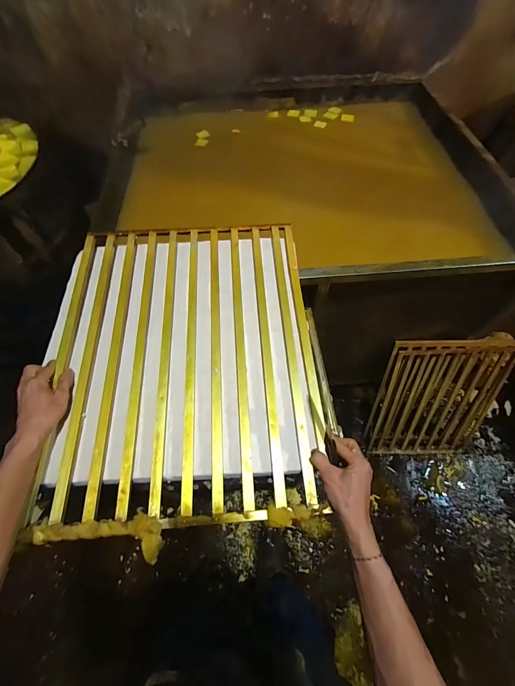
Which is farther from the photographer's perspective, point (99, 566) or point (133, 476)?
point (99, 566)

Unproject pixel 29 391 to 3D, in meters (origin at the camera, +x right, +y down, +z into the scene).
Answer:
(-0.352, 0.074, 0.455)

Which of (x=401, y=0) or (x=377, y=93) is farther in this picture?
(x=377, y=93)

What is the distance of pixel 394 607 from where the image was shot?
1.145 ft

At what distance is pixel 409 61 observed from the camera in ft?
3.97

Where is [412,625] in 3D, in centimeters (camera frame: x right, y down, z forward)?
(18.0, 32.8, 34.1)

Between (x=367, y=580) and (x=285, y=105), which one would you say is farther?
(x=285, y=105)

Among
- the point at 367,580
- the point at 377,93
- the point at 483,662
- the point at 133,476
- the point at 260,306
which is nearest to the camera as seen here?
the point at 367,580

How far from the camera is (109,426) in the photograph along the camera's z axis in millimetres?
491

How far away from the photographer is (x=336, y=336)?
3.400 ft

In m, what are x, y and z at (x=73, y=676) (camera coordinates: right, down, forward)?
(-0.649, 1.175, 1.035)

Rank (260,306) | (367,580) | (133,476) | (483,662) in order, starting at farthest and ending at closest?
(483,662)
(260,306)
(133,476)
(367,580)

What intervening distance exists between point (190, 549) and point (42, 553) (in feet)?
1.93

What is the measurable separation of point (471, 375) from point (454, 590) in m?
0.83

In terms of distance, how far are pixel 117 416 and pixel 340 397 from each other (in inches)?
46.33

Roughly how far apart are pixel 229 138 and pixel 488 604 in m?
2.08

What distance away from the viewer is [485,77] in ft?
4.08

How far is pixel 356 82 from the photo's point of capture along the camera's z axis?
4.134ft

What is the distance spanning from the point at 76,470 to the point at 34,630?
118.8cm

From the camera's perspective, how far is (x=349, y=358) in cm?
107.4

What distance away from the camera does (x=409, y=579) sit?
1.14 m

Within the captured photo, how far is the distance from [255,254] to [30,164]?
27.42 inches

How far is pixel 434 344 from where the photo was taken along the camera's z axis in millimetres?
1047
